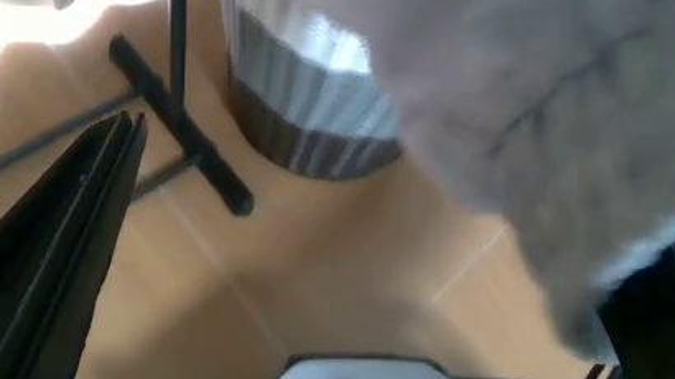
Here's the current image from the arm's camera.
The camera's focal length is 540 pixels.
> What is the direct line distance between the point at column 418, row 327 and the point at column 7, row 188? Report lengths in inches. No need to be exact. Answer in JSON.
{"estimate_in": 25}
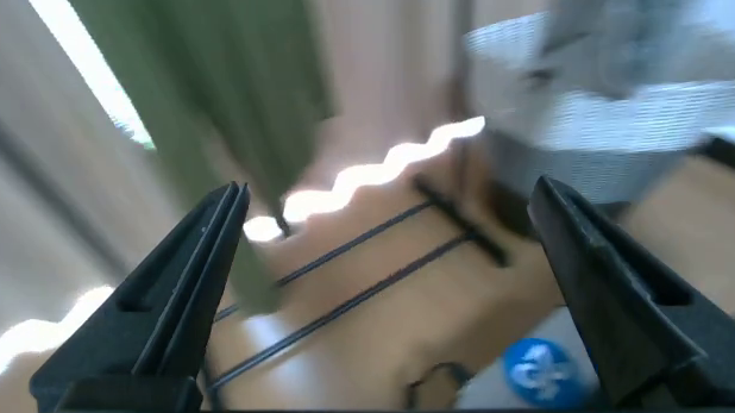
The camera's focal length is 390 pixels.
> What is the direct line distance between the point at column 630, row 142 and the point at column 67, row 131? Report lengths in inches. No need to be exact. Answer in JSON.
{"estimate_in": 42}
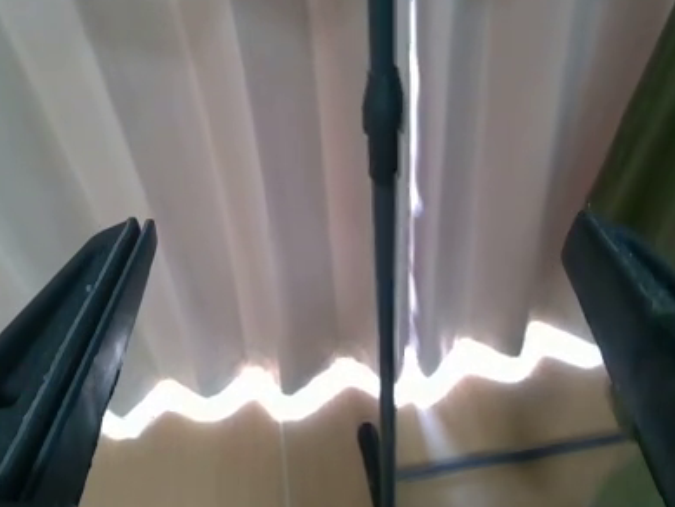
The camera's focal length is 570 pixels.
> What is the direct line distance between the point at column 203, row 153 and the point at column 349, row 37? Report lengths in inches. No need to be exact. Answer in JSON.
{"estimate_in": 10}
